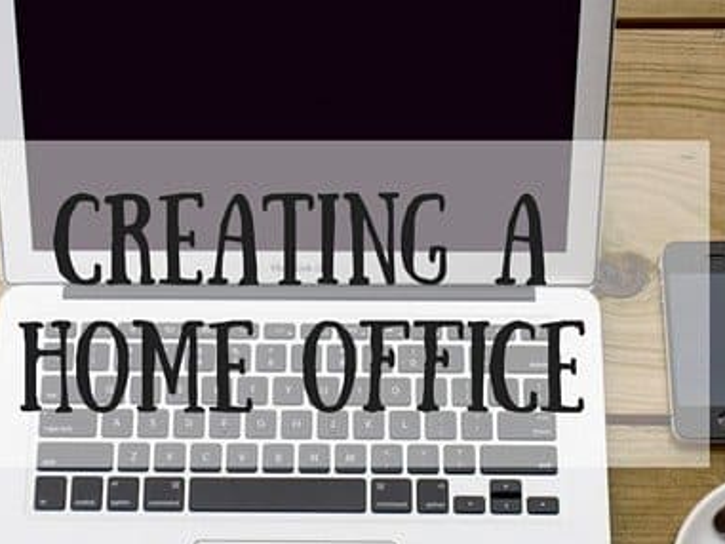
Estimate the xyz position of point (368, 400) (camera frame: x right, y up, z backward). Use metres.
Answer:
(0.00, -0.08, -0.82)

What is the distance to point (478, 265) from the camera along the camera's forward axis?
85 centimetres

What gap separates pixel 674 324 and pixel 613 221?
0.26 feet

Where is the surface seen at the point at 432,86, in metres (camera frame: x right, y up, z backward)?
(0.04, 0.11, -0.81)

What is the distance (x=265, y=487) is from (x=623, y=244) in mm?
278

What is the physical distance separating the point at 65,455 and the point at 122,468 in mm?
35

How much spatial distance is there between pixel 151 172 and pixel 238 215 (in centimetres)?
6

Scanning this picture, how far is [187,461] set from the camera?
31.7 inches

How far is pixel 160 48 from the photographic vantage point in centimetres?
79

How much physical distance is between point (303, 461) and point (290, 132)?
0.64ft

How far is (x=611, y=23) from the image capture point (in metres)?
0.79

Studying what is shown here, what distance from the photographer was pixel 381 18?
788mm

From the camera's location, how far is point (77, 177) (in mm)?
818

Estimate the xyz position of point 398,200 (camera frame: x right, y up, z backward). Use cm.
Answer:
(2, 4, -83)

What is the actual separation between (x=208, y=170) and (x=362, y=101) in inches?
4.0

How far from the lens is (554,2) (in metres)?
0.79

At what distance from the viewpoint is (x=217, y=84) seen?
0.80 metres

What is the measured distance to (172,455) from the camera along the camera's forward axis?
80cm
